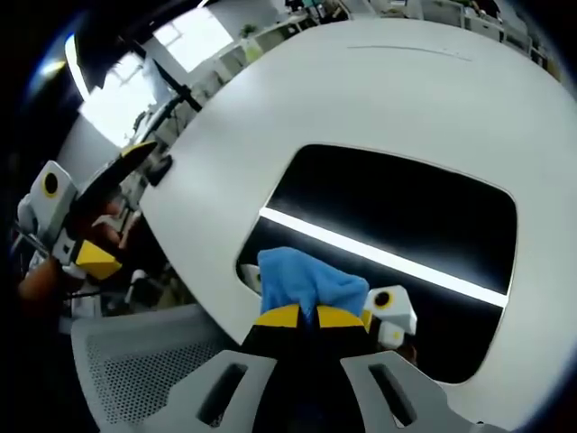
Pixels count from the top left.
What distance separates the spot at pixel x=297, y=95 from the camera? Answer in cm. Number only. 26.9
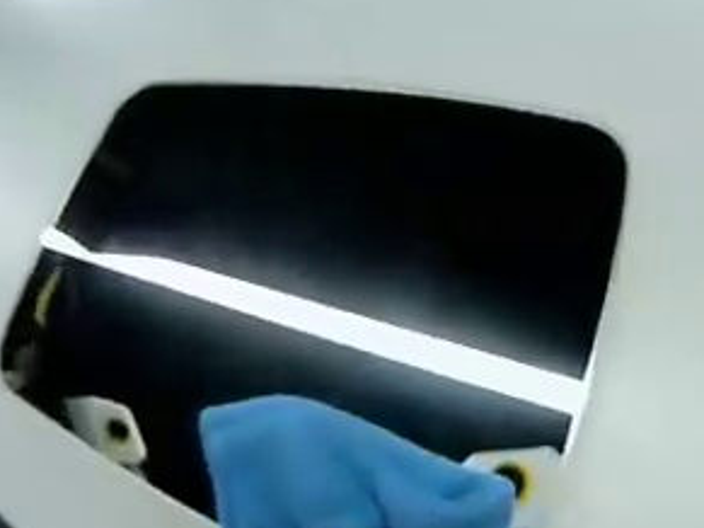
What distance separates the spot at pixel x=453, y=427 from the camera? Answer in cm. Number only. 12.8
